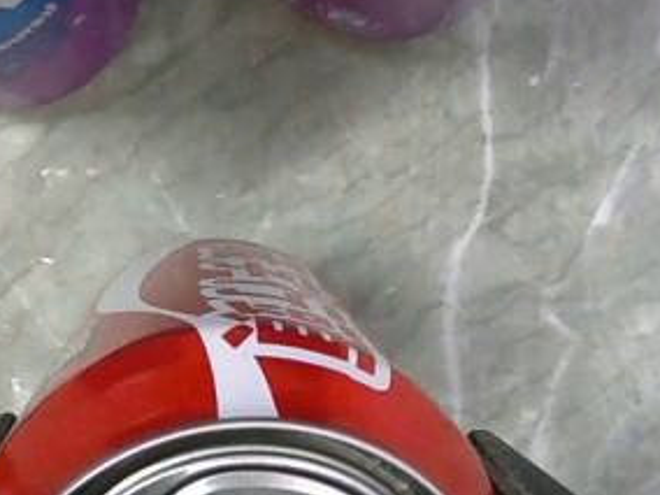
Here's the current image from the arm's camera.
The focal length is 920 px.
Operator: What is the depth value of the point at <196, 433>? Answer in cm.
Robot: Roughly 9.0 cm from the viewpoint.
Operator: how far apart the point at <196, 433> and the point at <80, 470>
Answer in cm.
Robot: It comes to 1.3 cm.
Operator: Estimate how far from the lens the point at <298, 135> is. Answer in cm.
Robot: Close to 22.5 cm.
